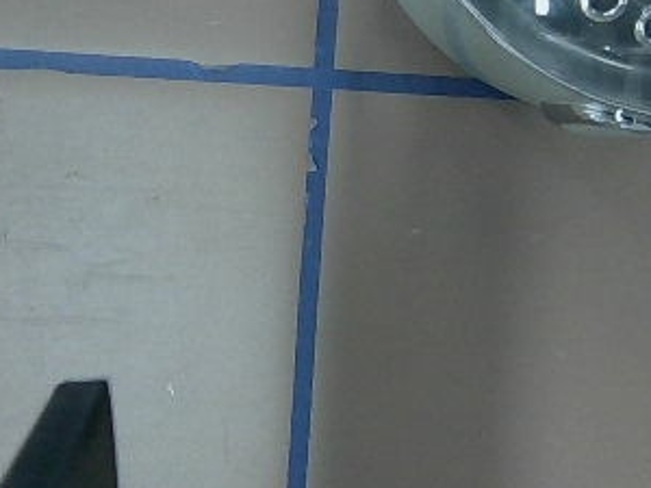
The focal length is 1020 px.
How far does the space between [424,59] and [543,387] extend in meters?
0.177

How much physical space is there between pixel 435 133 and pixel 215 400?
0.172m

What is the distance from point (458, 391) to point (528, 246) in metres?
0.082

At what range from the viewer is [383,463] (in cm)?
52.7

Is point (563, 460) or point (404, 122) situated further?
point (563, 460)

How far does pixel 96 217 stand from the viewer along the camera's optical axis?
497mm

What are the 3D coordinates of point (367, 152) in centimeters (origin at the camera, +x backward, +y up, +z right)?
(-49.4, 4.5, 2.1)

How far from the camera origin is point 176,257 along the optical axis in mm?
502

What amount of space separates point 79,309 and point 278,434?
118 mm

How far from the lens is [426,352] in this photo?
515mm

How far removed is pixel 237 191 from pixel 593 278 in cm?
18.3

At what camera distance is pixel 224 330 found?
511 mm

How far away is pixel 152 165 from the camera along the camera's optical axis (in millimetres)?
493

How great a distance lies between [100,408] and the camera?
140 millimetres

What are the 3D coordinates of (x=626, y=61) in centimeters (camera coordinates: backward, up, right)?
(-36.6, 6.7, 11.0)

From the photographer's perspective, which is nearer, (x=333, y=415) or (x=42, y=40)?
(x=42, y=40)

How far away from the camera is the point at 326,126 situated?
0.491 metres

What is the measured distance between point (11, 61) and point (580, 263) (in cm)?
29.4

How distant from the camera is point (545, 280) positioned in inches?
20.06

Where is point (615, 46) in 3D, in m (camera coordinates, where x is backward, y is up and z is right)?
(-0.365, 0.072, 0.106)
